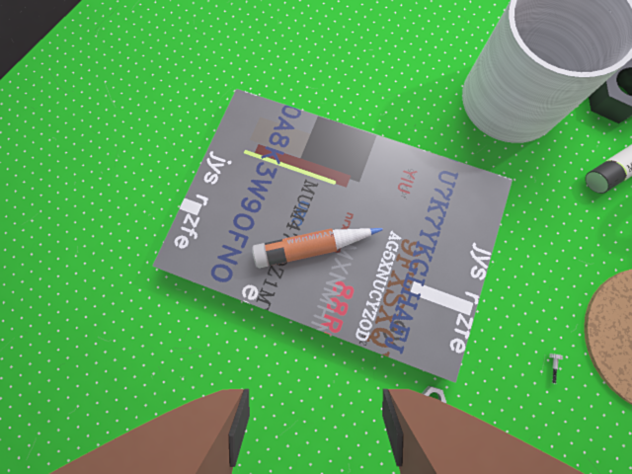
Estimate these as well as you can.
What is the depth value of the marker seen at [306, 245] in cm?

24.9

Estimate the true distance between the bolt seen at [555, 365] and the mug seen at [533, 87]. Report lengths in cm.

17.7

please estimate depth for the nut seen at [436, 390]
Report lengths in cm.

25.1

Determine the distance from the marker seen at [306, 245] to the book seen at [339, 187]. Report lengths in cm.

5.2

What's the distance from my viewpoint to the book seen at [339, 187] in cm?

27.4

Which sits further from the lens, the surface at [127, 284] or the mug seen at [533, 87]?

surface at [127, 284]

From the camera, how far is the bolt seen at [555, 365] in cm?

25.5

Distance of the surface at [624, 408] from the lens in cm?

25.3

